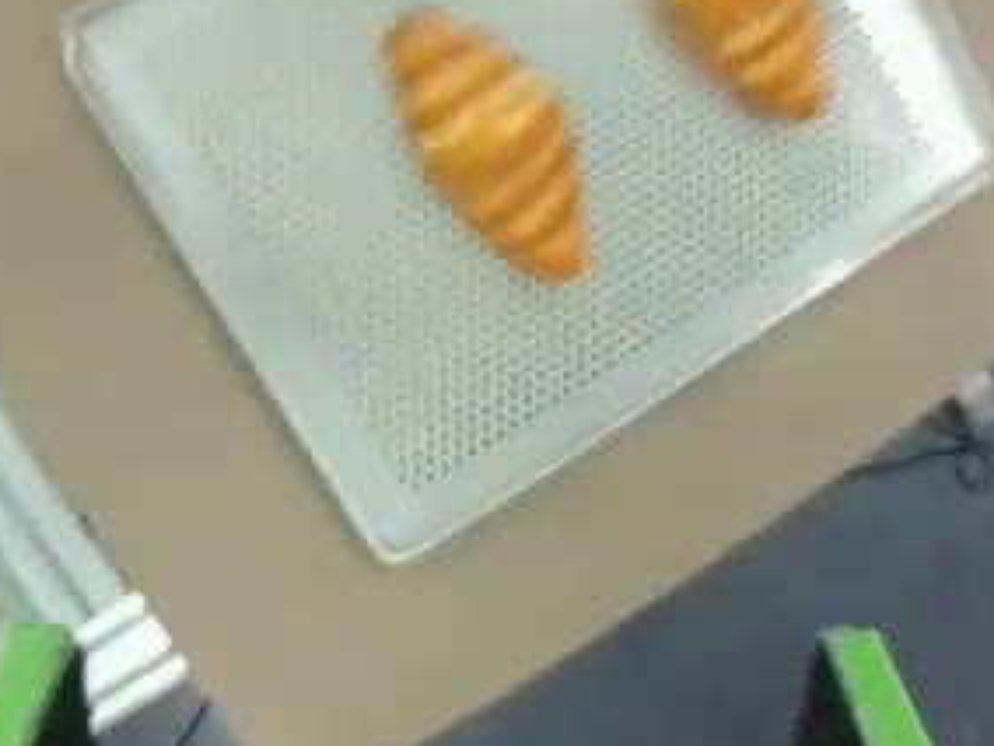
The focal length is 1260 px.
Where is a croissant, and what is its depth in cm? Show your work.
Position in the image: (488, 120)
Edges: (390, 34), (585, 230)
Apparent span = √((585 − 390)² + (230 − 34)²) = 276 px
Actual span ≈ 13.0 cm
Depth = focal length × actual span / apparent span = 1260 × 13.0 / 276 = 59.3 cm
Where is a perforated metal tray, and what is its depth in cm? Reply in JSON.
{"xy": [432, 380], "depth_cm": 61.7}
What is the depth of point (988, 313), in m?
0.675
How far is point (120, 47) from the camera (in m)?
0.581
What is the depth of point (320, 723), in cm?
62.3
